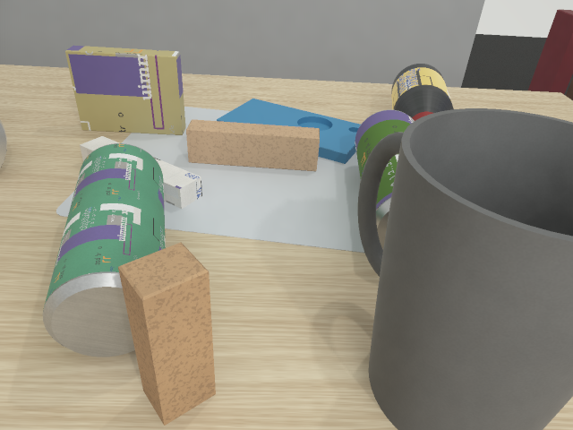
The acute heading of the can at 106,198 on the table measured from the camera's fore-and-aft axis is 15°.
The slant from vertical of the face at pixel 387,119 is 75°.
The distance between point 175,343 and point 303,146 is 0.232 m.
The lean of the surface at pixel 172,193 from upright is 0°.
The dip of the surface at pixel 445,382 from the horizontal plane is 86°.
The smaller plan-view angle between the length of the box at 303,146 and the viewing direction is 90°.
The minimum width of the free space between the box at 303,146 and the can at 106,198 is 0.067 m.
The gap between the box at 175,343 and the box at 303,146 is 0.200 m.
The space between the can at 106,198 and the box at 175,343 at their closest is 0.013 m.
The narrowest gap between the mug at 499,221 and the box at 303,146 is 0.132 m.
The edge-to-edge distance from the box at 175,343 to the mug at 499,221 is 0.067 m.
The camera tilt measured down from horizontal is 35°.
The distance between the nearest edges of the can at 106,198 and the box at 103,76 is 0.119 m.
